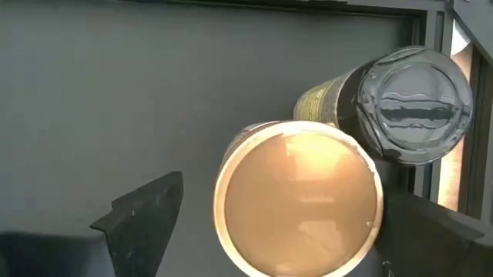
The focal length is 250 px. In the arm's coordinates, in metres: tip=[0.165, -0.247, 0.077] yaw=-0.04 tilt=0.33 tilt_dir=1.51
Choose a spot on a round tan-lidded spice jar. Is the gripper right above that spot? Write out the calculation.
Round tan-lidded spice jar: at (299, 195)
Spot straight below the gripper: (271, 181)
Offset right in the image ≈ 0.006 m
Offset up in the image ≈ 0.000 m
Image right, in the arm's axes = (cos(yaw), sin(yaw)) = (cos(-0.04), sin(-0.04)) = (0.999, -0.040)
Image up, in the arm's axes = (-sin(yaw), cos(yaw)) = (0.040, 0.999)
Move = offset right × image right + offset up × image up = 0.006 × (0.999, -0.040) + 0.000 × (0.040, 0.999) = (0.006, 0.000) m
Target = tip + move = (0.165, -0.247) + (0.006, 0.000) = (0.171, -0.247) m
Distance to move = √(0.006² + 0.000²) = 0.006 m
Lined up (within 0.02 m)? 0.006 < 0.02, so yes
